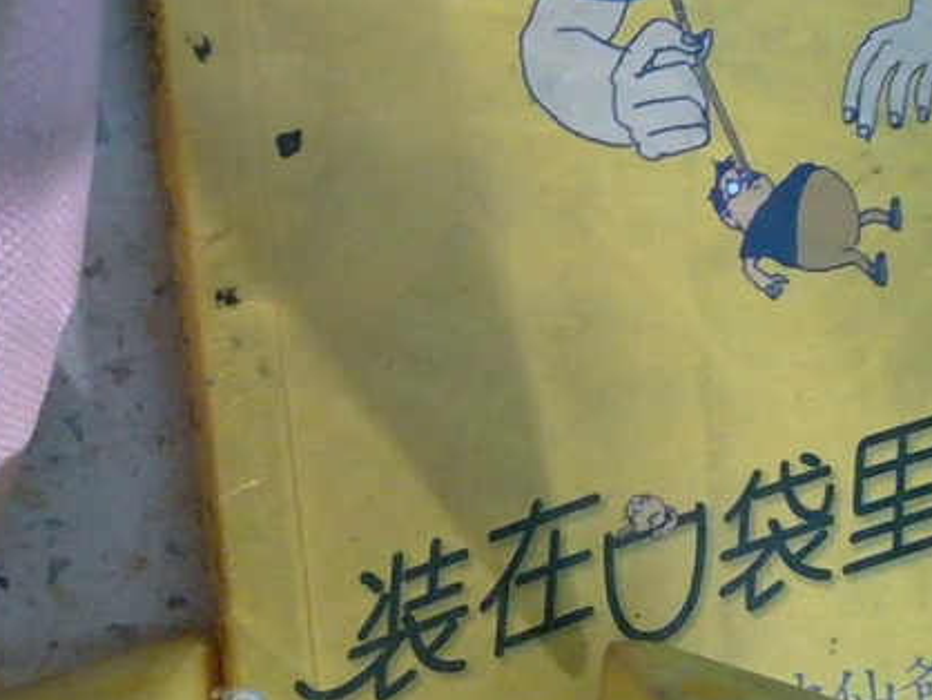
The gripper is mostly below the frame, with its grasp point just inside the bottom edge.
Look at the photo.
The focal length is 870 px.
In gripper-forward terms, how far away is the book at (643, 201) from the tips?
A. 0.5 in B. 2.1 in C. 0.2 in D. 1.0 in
D.
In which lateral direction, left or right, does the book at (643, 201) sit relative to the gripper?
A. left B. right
B.
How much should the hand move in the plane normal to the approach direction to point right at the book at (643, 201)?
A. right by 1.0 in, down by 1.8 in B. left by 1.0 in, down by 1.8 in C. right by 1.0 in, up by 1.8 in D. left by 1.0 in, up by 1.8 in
C.
